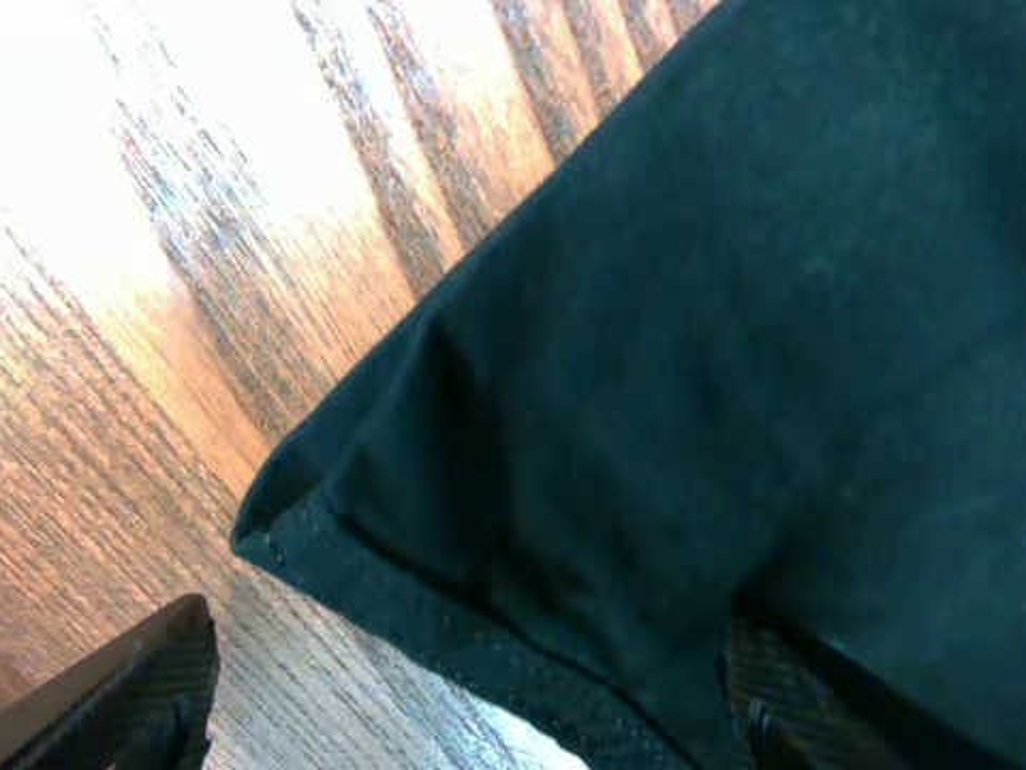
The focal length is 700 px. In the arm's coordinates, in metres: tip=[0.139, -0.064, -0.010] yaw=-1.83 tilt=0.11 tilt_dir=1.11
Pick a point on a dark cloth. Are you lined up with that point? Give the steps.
Dark cloth: pixel (770, 377)
Spot straight below the gripper: (471, 615)
Gap right in the picture ≈ 0.034 m
Gap up in the picture ≈ 0.038 m
Picture right, in the arm's axes = (cos(yaw), sin(yaw)) = (cos(-1.83), sin(-1.83)) = (-0.256, -0.967)
Picture up, in the arm's axes = (-sin(yaw), cos(yaw)) = (0.967, -0.256)
Move = gap right × picture right + gap up × picture up = 0.034 × (-0.256, -0.967) + 0.038 × (0.967, -0.256) = (0.028, -0.043) m
Target = tip + move = (0.139, -0.064) + (0.028, -0.043) = (0.167, -0.107) m
Distance to move = √(0.028² + (-0.043)²) = 0.051 m
Lined up (within 0.02 m)? 0.051 ≥ 0.02, so no
